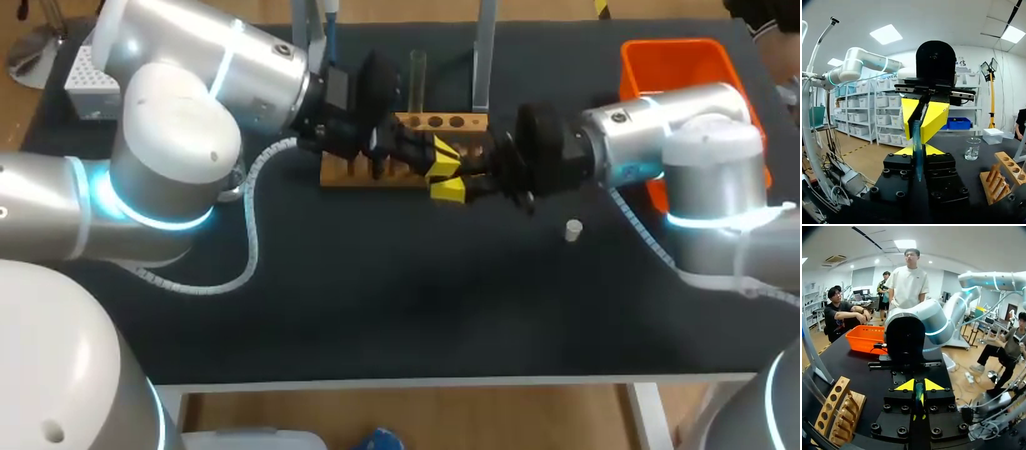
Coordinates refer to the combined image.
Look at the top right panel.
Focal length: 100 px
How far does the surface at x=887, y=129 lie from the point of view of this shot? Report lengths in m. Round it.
2.52

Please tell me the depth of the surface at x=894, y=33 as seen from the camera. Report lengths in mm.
1649

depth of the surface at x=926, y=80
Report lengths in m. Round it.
0.15

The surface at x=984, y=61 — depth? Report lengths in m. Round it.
1.83

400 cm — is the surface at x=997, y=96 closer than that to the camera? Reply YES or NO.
YES

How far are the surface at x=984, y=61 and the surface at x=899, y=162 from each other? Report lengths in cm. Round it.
290

